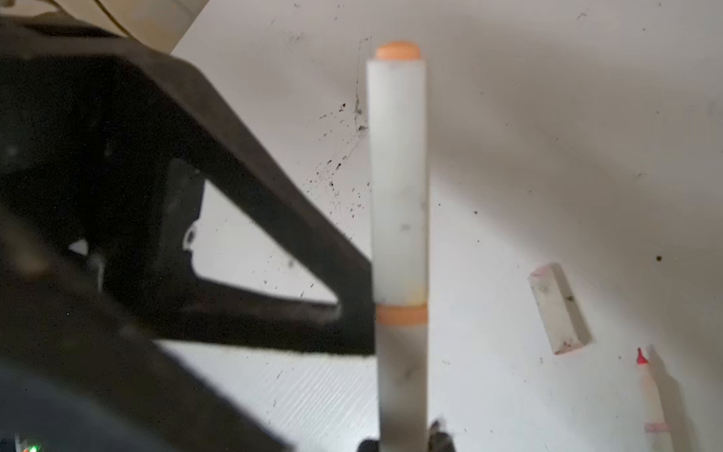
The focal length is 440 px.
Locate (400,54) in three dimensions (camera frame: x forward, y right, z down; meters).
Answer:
(0.068, 0.006, -0.025)

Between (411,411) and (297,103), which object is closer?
(411,411)

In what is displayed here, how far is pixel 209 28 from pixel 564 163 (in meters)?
0.446

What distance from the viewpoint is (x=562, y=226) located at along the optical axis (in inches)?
8.72

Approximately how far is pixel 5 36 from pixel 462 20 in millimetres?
283

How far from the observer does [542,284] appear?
210 mm

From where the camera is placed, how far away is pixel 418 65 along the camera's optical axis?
68mm

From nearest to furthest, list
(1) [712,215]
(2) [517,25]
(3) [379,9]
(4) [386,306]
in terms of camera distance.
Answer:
(4) [386,306]
(1) [712,215]
(2) [517,25]
(3) [379,9]

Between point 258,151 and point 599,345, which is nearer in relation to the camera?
point 258,151

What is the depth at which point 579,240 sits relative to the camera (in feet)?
0.704

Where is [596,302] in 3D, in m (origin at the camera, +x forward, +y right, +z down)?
(0.201, 0.112, 0.034)

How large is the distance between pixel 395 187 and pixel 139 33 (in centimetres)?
64.1

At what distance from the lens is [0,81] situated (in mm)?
78

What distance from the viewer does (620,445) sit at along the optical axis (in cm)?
17.9

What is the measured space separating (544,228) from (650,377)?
0.266 feet

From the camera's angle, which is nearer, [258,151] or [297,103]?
[258,151]

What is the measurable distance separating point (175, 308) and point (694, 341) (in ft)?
0.644

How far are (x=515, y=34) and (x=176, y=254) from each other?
0.252m

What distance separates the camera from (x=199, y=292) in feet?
0.389

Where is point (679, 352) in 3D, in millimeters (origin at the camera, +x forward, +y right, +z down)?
(177, 135, 50)

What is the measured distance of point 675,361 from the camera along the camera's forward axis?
176 mm

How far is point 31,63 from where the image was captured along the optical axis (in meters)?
0.082

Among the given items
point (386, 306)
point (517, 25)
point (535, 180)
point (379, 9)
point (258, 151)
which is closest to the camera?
point (386, 306)
